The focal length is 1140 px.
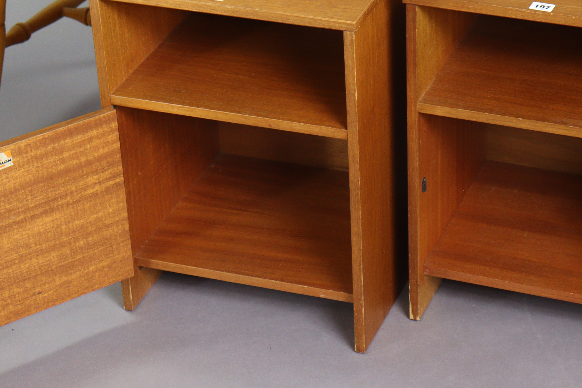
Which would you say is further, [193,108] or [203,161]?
[203,161]

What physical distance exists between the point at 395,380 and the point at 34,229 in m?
0.56

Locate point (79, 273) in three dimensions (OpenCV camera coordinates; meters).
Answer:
(-0.31, 0.12, 1.72)

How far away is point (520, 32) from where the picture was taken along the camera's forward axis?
176 centimetres

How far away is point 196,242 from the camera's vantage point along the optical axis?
183 cm

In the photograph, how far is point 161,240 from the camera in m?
1.84

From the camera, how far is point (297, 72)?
1.70m

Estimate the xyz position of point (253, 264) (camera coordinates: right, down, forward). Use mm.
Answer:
(-57, 108, 1777)

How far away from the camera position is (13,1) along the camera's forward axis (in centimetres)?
282

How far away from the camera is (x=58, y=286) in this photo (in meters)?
1.71

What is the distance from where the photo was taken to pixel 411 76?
155 centimetres

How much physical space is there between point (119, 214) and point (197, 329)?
0.72ft

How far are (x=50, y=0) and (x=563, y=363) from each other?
167 cm

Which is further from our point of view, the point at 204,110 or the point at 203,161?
the point at 203,161

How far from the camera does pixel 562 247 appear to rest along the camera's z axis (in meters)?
1.75

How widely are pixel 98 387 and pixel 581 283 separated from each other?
0.72 meters

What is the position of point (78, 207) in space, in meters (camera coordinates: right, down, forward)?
(-0.30, 0.02, 1.67)

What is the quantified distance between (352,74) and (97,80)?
107cm

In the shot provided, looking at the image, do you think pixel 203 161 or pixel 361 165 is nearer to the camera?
pixel 361 165

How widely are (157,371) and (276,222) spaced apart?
0.32 meters

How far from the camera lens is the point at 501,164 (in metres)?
1.99
